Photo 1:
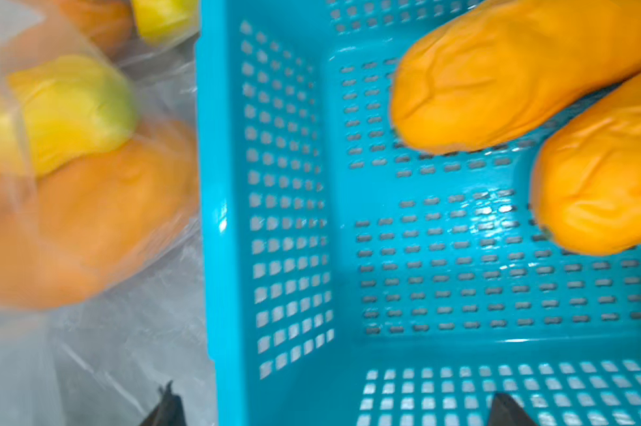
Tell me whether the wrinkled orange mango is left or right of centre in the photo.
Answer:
Right.
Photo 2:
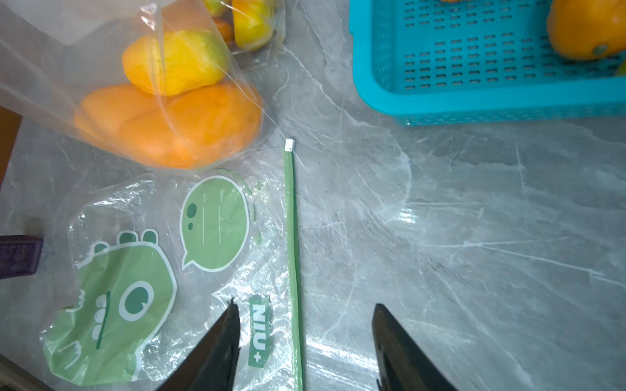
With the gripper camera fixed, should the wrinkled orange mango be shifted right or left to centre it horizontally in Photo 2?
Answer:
Right.
